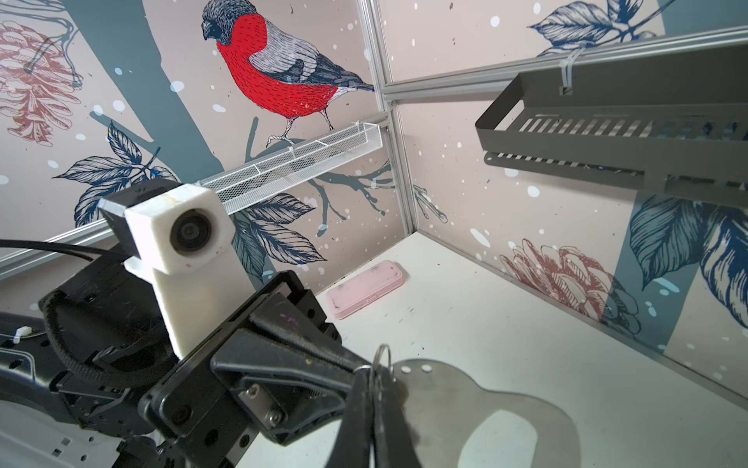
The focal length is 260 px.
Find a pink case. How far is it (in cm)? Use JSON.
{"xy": [372, 283], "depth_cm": 69.4}
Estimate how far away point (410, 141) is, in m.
0.766
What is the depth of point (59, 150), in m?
0.467
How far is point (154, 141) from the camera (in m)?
0.529
